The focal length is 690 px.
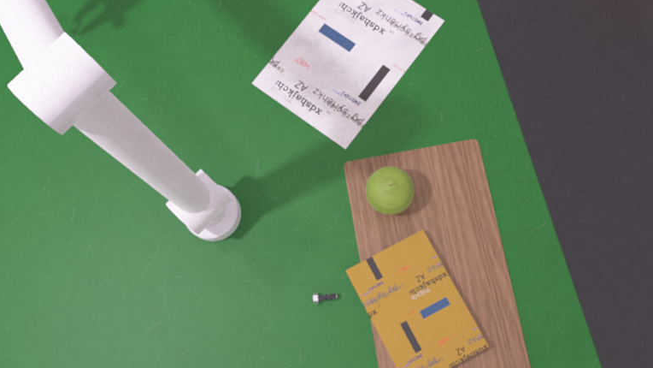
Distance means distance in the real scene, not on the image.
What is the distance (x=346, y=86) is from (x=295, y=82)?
92 millimetres

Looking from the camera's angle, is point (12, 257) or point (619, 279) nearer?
point (12, 257)

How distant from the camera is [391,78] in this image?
1.21m

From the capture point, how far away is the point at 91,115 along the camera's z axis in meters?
0.72

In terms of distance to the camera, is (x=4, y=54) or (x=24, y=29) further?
(x=4, y=54)

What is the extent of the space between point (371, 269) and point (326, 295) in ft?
0.28

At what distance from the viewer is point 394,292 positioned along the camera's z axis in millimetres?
1106

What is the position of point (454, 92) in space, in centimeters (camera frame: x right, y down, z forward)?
(22.3, -16.0, 119.8)

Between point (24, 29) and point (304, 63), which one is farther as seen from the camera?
point (304, 63)

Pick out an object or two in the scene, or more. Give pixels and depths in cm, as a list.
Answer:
- book (416, 309): 109.6 cm

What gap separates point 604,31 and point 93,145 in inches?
65.95

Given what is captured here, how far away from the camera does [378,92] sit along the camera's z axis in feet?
3.97

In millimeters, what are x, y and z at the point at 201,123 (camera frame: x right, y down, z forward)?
(-221, -107, 1224)

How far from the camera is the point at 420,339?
108.4 centimetres

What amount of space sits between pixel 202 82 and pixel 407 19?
0.39 metres

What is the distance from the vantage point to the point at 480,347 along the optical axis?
1.07m

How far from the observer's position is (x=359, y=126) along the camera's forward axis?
1198 mm

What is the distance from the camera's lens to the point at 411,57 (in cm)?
122.1
